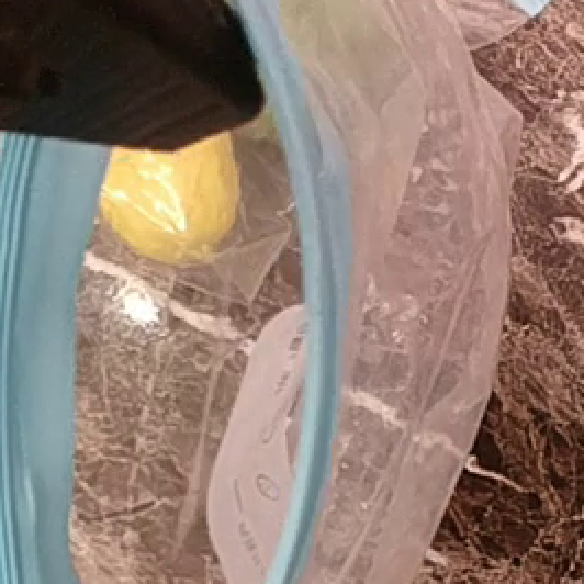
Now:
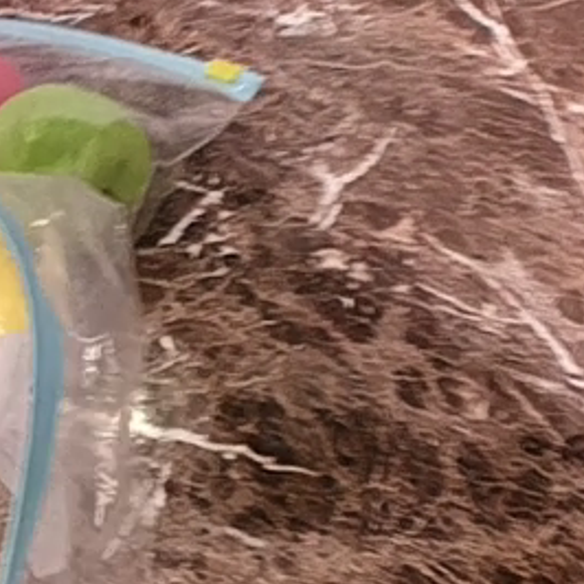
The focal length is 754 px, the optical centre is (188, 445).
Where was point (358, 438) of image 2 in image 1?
[576, 457]
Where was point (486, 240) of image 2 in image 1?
out of view
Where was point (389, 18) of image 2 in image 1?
out of view
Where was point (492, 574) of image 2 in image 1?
out of view
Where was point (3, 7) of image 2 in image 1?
out of view
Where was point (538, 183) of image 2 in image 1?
out of view
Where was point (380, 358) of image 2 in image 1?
out of view
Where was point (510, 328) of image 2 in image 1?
out of view
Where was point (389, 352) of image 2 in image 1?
out of view
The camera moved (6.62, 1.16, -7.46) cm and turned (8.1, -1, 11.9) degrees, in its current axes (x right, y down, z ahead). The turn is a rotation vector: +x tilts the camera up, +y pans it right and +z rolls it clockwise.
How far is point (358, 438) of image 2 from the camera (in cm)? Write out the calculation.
In image 1: (576, 457)
Lens distortion: too large to triangulate
Estimated depth ~ 30.3 cm
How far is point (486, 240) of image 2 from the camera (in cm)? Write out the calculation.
In image 1: out of view, so can't triangulate
Estimated depth ~ 31.4 cm
